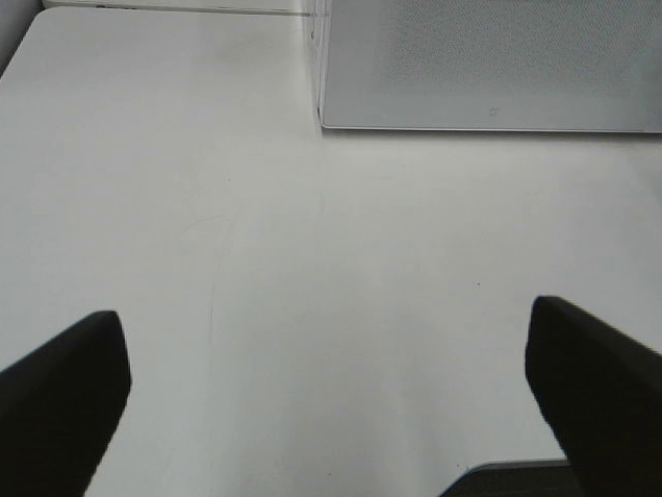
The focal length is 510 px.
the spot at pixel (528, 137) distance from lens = 560 mm
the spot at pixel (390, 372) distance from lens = 381 mm
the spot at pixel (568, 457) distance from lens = 109 mm
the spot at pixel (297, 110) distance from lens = 564 mm
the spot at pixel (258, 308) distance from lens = 407 mm
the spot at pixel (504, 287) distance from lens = 434 mm
